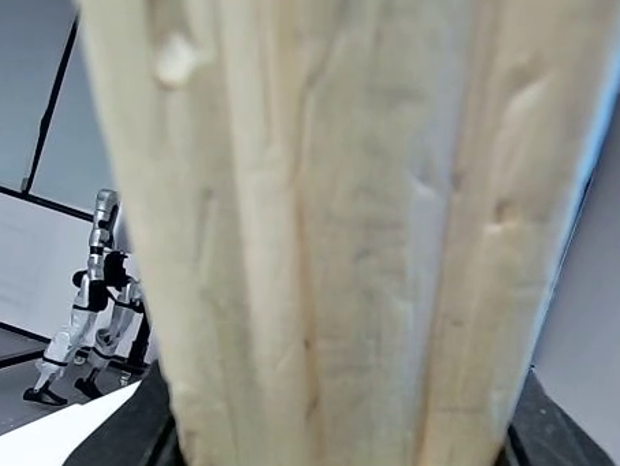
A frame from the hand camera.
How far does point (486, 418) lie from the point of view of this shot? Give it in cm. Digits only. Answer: 5.1
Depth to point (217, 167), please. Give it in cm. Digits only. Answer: 4.5
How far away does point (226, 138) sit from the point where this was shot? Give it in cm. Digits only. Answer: 4.5
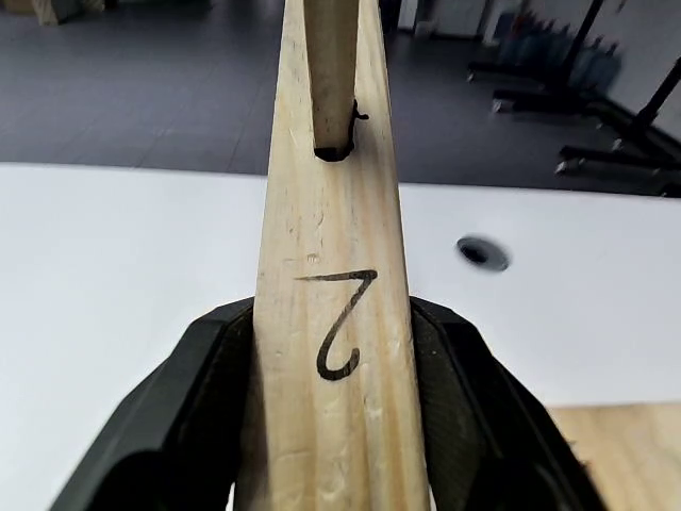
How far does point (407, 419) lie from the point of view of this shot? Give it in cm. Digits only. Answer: 7.1
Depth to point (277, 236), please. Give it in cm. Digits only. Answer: 9.3
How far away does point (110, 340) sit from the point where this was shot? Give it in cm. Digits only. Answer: 24.9
